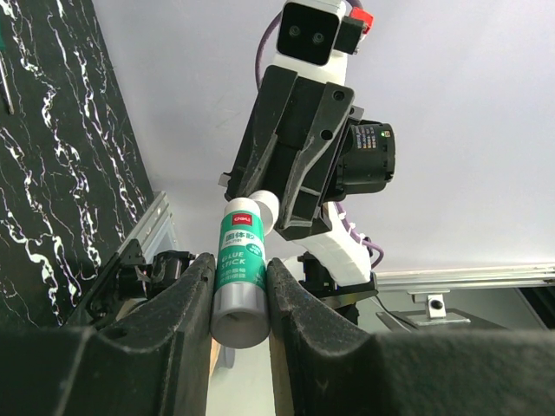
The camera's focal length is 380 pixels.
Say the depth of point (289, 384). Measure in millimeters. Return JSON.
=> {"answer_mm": 76}
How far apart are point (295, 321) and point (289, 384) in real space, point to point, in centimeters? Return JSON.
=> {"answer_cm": 1.3}
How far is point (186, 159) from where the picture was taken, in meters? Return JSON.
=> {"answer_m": 0.846}
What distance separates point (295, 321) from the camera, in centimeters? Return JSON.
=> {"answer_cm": 7.9}
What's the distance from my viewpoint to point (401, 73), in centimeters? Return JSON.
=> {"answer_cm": 71.0}
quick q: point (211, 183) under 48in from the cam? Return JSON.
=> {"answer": true}
